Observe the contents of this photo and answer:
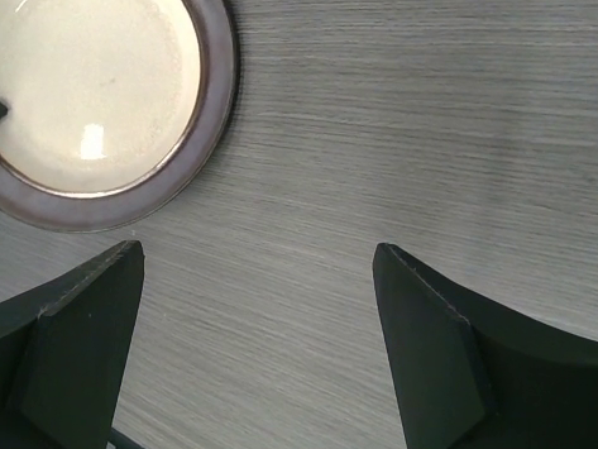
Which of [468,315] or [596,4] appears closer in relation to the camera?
[468,315]

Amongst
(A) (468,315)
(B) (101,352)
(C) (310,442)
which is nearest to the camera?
(A) (468,315)

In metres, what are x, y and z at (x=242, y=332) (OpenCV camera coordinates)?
(-0.039, 0.073, 0.341)

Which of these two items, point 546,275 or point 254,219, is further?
point 254,219

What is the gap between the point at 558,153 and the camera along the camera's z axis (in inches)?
9.34

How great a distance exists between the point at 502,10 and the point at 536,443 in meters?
0.23

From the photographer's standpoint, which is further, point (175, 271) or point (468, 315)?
point (175, 271)

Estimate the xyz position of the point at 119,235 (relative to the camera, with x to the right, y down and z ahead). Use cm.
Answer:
(-14.6, 0.9, 39.4)

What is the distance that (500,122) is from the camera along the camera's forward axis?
248 millimetres

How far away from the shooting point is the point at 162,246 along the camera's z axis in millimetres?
371

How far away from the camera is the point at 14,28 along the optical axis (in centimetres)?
33.1

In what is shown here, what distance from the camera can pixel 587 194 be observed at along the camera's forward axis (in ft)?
0.77

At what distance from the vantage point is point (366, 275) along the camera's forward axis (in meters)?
0.29

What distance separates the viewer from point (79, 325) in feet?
0.32

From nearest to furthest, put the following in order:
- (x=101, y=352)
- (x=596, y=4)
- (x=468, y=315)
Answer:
(x=468, y=315), (x=101, y=352), (x=596, y=4)

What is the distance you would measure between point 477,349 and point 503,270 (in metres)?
0.19

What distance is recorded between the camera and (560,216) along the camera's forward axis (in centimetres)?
24.0

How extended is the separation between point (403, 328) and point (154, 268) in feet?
0.95

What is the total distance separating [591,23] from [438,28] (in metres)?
0.07

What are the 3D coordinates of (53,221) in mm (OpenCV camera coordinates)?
(-174, -2, 340)

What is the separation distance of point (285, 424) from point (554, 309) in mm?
181

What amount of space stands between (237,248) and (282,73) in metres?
0.12

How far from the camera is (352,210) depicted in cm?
29.2
